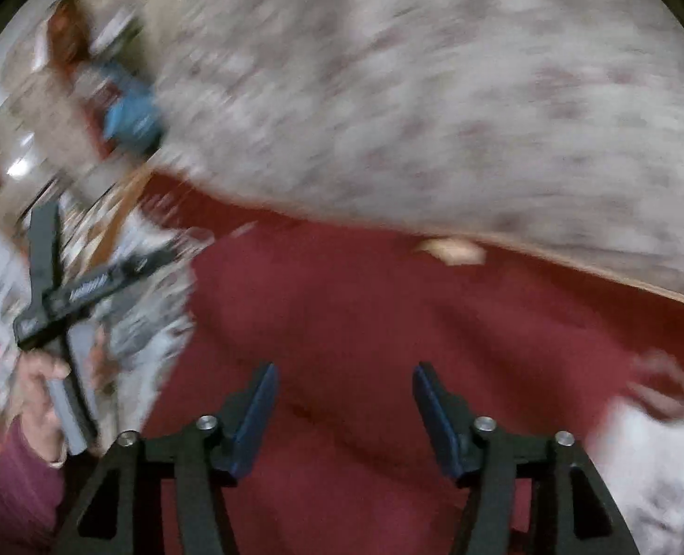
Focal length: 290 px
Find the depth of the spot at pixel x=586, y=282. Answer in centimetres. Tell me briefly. I'd say 18.7 cm.
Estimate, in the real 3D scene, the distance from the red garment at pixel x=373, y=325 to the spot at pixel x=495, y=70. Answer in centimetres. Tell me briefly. 26.8 cm
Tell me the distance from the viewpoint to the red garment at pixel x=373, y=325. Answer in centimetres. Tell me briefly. Around 21.0 cm.
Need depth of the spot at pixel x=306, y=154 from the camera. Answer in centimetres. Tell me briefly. The camera is 36.4 cm from the spot at pixel x=306, y=154.
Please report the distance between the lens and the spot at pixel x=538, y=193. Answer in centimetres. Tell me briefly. 21.2 cm.
